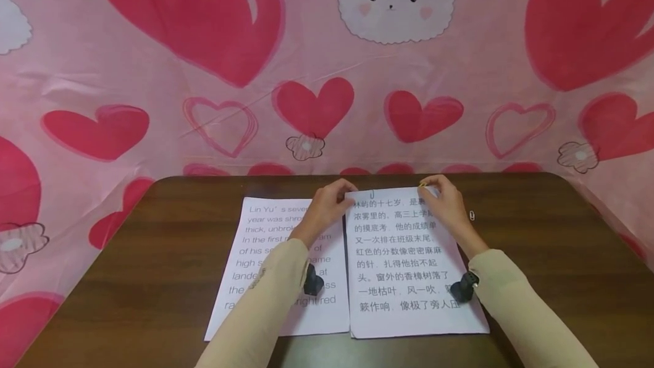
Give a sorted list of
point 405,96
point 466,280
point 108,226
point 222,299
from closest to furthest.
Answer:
point 466,280, point 222,299, point 405,96, point 108,226

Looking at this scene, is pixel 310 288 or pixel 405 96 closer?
pixel 310 288

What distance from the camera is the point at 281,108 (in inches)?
22.48

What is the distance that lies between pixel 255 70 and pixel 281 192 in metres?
0.291

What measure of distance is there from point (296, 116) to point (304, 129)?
3.8cm

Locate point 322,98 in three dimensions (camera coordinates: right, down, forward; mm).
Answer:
(-9, -184, 553)

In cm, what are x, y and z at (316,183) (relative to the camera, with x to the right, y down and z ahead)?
(-2.7, -0.1, 71.6)

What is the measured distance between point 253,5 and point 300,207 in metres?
0.413

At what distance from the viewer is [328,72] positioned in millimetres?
514

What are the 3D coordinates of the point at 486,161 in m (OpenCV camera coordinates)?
(0.383, -0.059, 0.660)

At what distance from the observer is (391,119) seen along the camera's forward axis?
1.924 ft

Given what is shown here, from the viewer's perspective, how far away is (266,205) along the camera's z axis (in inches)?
24.94

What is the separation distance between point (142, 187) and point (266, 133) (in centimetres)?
32.1

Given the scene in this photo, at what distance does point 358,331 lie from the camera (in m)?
0.434

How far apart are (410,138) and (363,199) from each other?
189 millimetres

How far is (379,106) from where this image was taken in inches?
22.23

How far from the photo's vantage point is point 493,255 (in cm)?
41.2

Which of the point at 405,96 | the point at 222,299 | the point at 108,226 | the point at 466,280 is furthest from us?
the point at 108,226

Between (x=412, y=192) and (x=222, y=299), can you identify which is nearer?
(x=222, y=299)

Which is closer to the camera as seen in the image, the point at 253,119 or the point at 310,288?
the point at 310,288

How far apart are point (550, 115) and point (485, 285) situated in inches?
17.17

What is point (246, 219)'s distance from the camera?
610 mm

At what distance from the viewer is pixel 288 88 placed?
53.6cm
